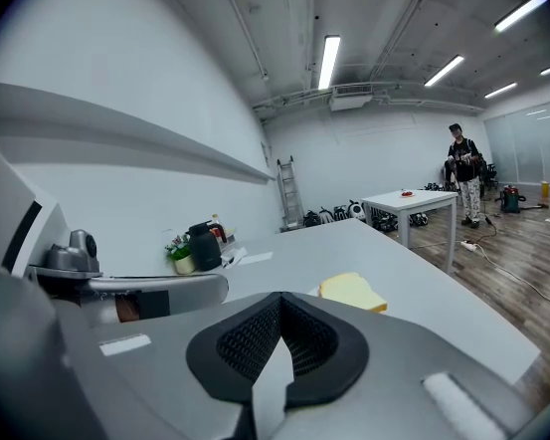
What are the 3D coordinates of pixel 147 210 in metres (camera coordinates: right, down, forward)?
(-0.592, -0.040, 0.589)

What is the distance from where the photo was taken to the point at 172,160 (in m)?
0.77

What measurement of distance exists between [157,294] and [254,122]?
121.72 inches

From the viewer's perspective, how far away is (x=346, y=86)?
2.20 metres

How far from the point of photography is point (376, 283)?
0.30 m

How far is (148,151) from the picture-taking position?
0.61 meters

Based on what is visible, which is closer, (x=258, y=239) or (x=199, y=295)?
(x=199, y=295)

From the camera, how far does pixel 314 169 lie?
130.03 inches

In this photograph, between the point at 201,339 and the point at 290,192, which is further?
the point at 290,192

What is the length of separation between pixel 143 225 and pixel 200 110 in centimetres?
89.3

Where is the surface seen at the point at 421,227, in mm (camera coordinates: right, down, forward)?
(2407, 143, 1875)

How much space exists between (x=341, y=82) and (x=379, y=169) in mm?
2134

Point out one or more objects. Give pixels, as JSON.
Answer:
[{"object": "bread", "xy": [353, 293]}]

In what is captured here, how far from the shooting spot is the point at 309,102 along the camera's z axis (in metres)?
2.97

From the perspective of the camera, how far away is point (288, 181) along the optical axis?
3476 millimetres

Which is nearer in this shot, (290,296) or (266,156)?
(290,296)

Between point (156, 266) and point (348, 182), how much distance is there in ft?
11.73

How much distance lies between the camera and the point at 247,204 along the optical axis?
1787 millimetres
